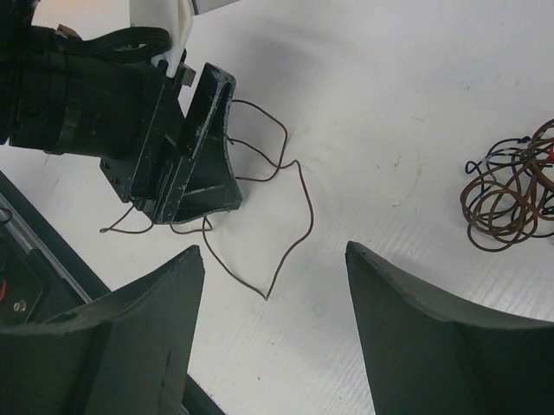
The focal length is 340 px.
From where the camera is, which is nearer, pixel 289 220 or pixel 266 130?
pixel 289 220

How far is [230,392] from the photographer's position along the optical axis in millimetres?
264

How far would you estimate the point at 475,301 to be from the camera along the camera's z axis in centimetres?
20.7

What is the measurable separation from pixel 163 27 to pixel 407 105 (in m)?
0.17

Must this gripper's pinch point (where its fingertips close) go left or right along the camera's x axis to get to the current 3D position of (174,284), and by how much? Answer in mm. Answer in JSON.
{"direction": "left", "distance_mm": 32}

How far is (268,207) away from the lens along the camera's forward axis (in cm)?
27.9

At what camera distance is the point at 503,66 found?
224 mm

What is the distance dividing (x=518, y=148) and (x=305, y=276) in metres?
0.17

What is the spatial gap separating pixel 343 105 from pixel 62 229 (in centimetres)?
34.2

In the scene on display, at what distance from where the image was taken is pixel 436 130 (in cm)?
23.5

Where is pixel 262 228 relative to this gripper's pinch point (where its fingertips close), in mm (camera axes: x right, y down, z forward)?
(-11, -4, 129)

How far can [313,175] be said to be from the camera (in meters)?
0.27

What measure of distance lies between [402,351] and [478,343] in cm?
3.6

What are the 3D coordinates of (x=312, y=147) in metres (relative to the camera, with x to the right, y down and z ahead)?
(0.027, -0.052, 0.273)

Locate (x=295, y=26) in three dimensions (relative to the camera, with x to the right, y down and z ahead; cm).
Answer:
(1.6, -16.7, 30.1)

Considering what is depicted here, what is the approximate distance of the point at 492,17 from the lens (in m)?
0.23

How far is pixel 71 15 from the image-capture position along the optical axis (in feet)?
1.52

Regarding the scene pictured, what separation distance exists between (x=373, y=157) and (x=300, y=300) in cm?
12.0

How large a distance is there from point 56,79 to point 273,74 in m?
0.19

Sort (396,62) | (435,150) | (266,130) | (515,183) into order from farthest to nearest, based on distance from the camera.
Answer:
(266,130), (396,62), (435,150), (515,183)

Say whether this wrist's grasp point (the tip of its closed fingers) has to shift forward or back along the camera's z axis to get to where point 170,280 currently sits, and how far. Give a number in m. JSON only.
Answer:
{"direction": "back", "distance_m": 0.045}

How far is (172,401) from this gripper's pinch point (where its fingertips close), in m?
0.07

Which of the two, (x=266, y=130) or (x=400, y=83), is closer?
(x=400, y=83)

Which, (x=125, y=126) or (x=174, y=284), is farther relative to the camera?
(x=125, y=126)

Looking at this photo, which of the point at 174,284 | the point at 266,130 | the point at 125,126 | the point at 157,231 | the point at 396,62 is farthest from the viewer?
the point at 157,231

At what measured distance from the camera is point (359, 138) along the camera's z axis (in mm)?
257

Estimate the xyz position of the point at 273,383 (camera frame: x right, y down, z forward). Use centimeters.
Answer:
(-0.4, 12.8, 25.1)
